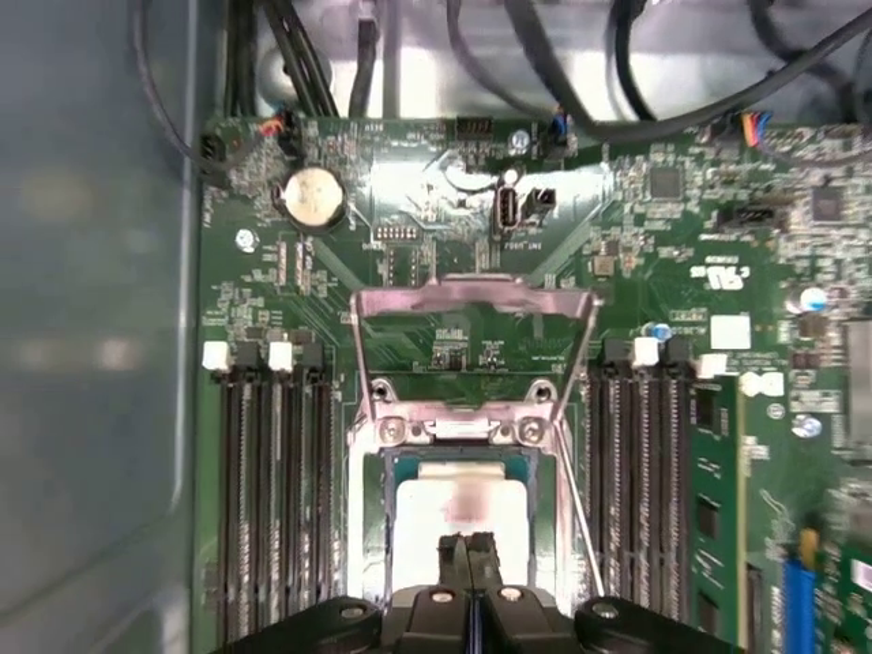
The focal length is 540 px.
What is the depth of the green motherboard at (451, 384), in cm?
18.7
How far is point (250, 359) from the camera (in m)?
0.17
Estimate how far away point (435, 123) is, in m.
0.19
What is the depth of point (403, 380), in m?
0.18
